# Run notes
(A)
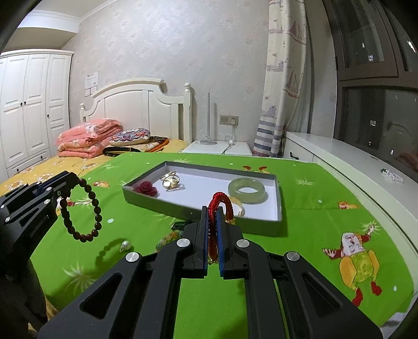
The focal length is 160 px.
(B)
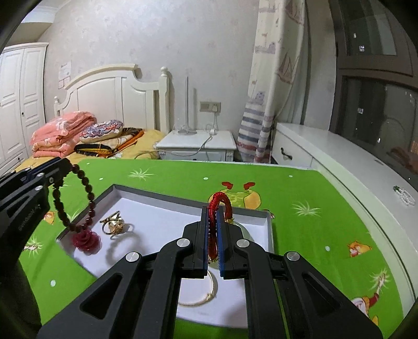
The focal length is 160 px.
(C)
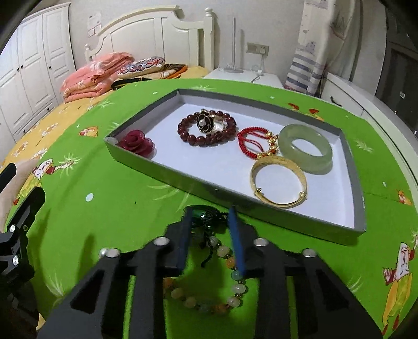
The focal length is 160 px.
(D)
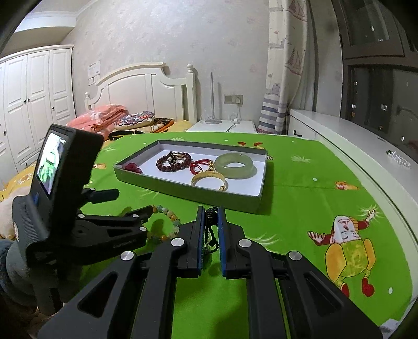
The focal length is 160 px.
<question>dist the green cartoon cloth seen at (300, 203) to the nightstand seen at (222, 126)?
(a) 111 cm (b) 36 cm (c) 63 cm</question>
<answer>a</answer>
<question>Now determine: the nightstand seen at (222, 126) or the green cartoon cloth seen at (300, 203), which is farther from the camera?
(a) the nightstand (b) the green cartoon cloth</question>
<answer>a</answer>
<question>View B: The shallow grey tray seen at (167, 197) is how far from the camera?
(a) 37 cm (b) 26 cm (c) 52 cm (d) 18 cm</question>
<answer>b</answer>
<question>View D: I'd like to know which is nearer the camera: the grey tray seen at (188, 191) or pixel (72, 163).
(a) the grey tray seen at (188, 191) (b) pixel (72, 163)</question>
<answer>b</answer>
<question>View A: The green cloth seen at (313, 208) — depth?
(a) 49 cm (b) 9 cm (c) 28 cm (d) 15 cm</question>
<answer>c</answer>
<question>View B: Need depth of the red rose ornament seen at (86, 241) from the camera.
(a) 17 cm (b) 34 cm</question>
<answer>a</answer>
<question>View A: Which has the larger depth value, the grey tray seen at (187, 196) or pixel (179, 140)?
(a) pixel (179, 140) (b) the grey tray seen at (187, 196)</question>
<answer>a</answer>
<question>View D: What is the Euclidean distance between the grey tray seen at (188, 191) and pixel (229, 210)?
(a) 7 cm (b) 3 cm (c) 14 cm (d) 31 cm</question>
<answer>a</answer>
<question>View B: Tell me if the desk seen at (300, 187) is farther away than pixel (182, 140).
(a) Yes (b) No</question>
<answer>b</answer>
